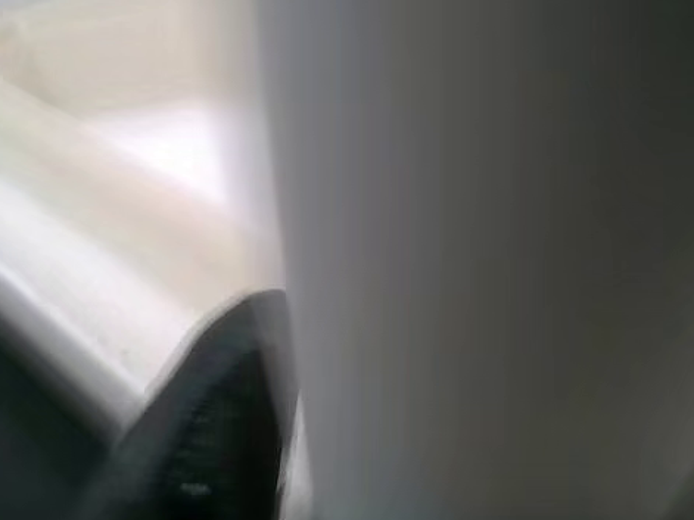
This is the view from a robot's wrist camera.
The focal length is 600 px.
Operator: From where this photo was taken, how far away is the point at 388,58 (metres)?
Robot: 0.052 metres
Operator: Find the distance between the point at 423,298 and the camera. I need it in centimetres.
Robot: 6.1 centimetres
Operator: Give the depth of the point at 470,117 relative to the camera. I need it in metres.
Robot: 0.050 metres
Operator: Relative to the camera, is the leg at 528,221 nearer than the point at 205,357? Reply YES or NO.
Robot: YES
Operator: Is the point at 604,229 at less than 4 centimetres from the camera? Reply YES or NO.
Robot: NO
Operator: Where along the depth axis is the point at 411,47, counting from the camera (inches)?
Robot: 2.0 inches
